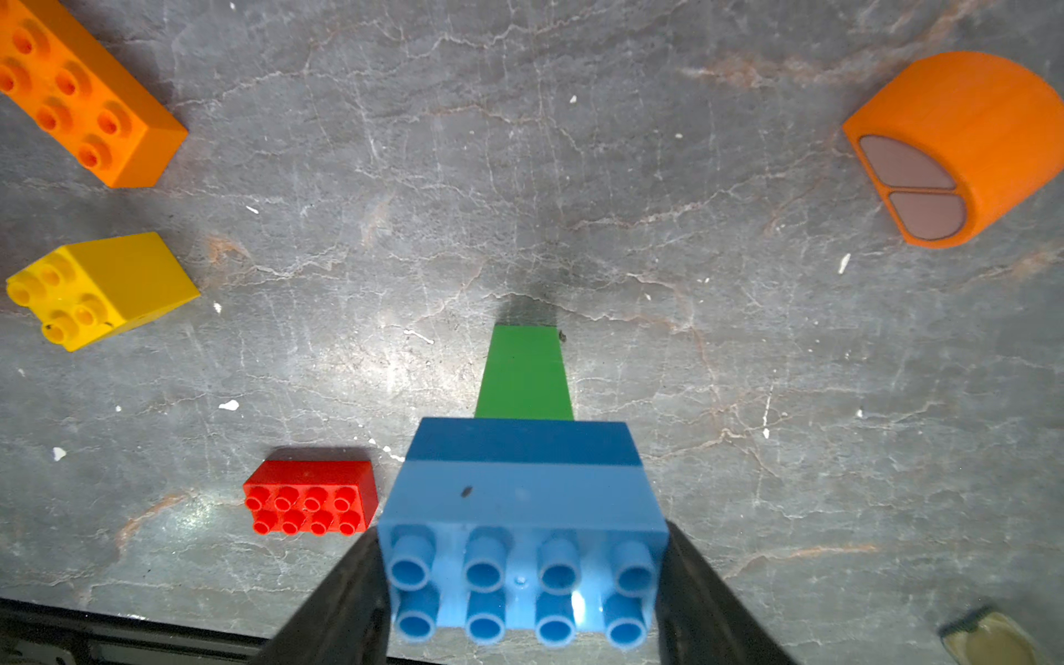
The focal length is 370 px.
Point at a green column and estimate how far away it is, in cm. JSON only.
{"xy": [522, 386], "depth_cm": 13.6}
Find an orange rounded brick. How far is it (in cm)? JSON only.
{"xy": [955, 137], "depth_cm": 12.6}
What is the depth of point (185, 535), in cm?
24.0
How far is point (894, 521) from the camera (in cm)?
22.5
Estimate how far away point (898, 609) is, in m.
0.251
